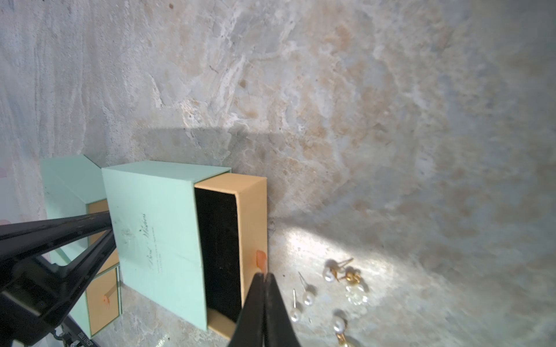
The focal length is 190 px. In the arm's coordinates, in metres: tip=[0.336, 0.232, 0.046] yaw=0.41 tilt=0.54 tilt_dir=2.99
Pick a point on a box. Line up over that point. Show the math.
Box: at (188, 212)
Spot straight below the gripper: (291, 249)
Error right in the image ≈ -0.047 m
Error up in the image ≈ 0.027 m
Image right, in the arm's axes = (cos(yaw), sin(yaw)) = (cos(0.41), sin(0.41)) = (0.917, 0.399)
Image up, in the arm's axes = (-sin(yaw), cos(yaw)) = (-0.399, 0.917)
Move = error right × image right + error up × image up = -0.047 × (0.917, 0.399) + 0.027 × (-0.399, 0.917) = (-0.054, 0.006) m
Target = tip + move = (0.336, 0.232) + (-0.054, 0.006) = (0.282, 0.238) m
Length of the move = √((-0.054)² + 0.006²) = 0.054 m
Lined up already (within 0.02 m)? 0.054 ≥ 0.02, so no
